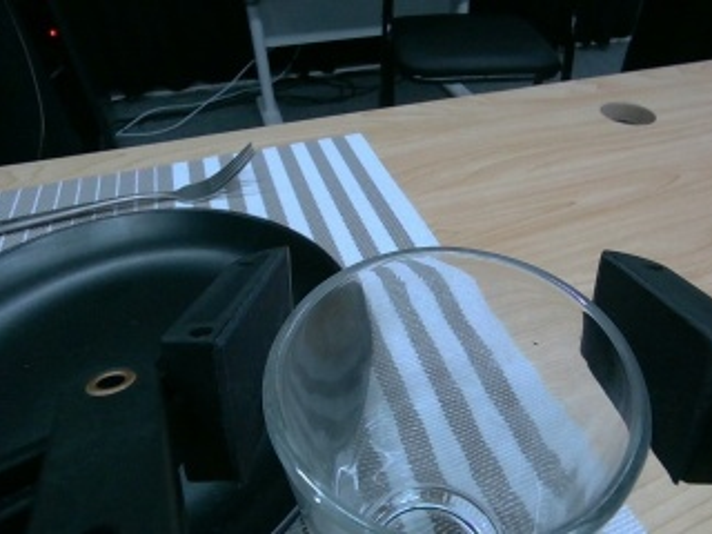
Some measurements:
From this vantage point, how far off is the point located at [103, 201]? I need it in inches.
~13.3 inches
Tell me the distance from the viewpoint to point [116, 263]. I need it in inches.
~10.8 inches
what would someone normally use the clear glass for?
holding drinks
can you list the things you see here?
a clear glass, a dark round dish, a fork, a striped placemat, a wooden table, black gripper jaws and a black chair in the background.
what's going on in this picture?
a clear glass sits between the black jaws of a gripper over a wooden table, with a dark round dish, a fork and a striped placemat nearby.
